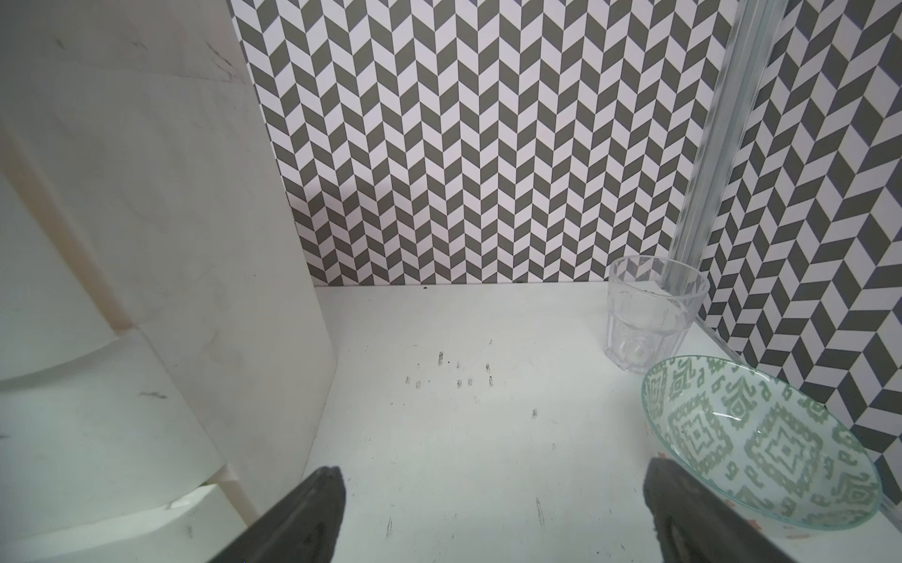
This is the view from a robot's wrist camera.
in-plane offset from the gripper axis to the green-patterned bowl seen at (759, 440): Right 0.202 meters, then down 0.099 meters.
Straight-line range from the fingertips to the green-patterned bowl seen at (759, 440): 0.244 meters.
